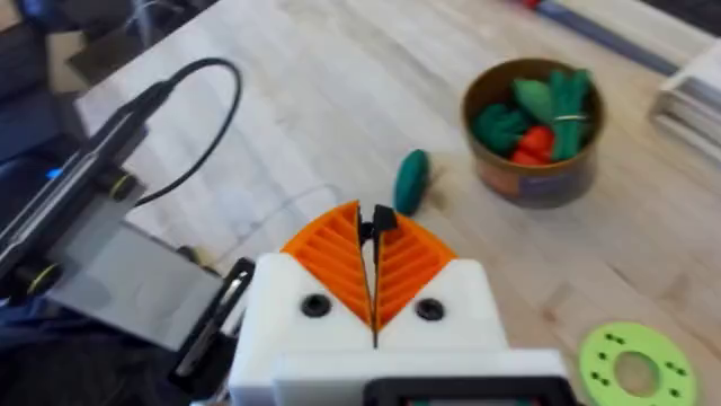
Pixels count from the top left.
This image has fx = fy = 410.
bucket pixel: (530, 185)
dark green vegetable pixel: (411, 179)
